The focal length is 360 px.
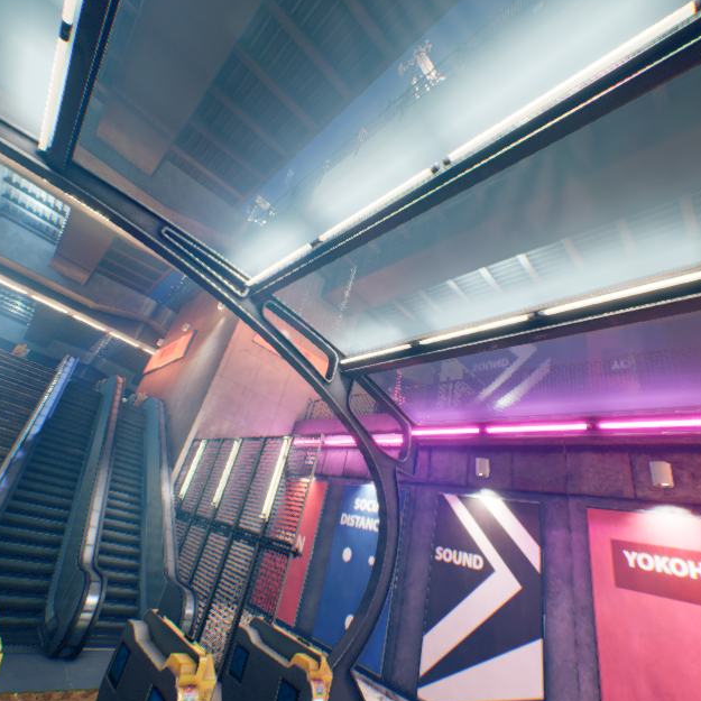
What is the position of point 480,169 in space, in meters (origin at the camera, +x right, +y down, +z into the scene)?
(1.45, -2.02, 4.00)

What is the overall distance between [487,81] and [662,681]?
14163mm

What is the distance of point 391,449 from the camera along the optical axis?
1187cm

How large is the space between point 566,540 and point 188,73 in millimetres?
15744

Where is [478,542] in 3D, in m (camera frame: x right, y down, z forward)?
(3.04, 4.55, 8.58)

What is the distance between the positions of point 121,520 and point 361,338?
1451 cm

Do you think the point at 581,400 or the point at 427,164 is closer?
the point at 581,400

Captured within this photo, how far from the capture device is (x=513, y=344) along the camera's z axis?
20.2 feet

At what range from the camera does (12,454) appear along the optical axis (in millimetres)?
8921

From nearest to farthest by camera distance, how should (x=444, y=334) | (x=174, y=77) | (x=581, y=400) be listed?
1. (x=444, y=334)
2. (x=581, y=400)
3. (x=174, y=77)

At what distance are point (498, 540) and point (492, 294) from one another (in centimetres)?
1288

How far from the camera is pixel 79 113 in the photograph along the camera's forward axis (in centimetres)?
446

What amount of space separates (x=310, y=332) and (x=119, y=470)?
370 inches

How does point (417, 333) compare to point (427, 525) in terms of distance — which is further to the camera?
point (417, 333)

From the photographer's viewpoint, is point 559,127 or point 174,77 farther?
point 174,77

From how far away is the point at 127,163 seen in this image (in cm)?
1393

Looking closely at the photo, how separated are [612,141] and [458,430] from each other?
9839 millimetres

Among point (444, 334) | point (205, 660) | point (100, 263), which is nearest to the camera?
point (205, 660)

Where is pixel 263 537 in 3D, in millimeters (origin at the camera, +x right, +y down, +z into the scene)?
(-1932, 4127, 7949)

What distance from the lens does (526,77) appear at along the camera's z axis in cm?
1050

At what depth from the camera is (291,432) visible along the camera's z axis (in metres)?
16.5

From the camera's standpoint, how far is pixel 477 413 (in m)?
10.4

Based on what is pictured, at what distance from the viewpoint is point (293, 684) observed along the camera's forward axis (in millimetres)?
5250
